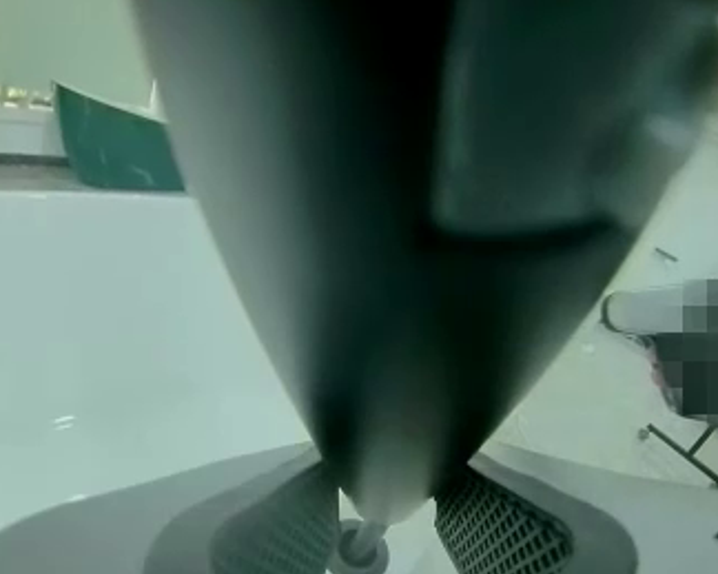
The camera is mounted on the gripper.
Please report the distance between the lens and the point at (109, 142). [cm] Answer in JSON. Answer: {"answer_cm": 199.2}
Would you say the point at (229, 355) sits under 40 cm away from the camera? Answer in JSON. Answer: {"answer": false}
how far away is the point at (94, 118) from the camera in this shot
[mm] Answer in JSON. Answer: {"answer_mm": 1819}
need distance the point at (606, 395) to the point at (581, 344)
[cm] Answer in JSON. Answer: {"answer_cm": 82.4}
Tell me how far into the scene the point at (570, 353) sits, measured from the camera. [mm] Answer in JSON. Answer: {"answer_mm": 2326}
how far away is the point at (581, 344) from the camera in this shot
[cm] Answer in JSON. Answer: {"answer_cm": 256.3}
